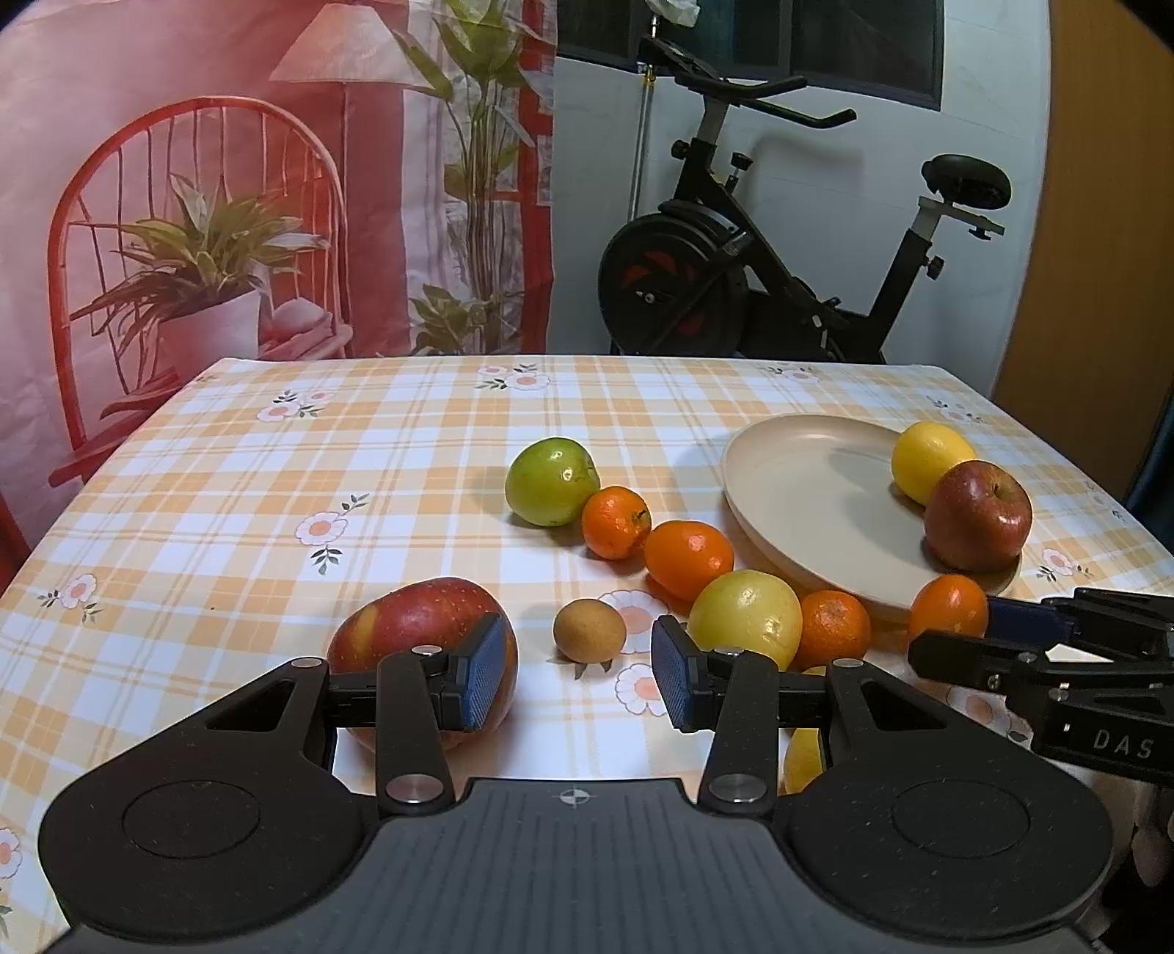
Input: Pretend the robot grabs the green round fruit @ (552,478) and brings it to the yellow lemon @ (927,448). Does the gripper carry it left or right in the frame?
Output: right
Input: If the round cream-coloured plate @ (813,494) stays put, which way does the green round fruit @ (552,478) go to reach it, right or left?
Output: right
Input: Quick one: in the image, is the small orange citrus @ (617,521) right of the round cream-coloured plate @ (813,494) or left of it?
Output: left
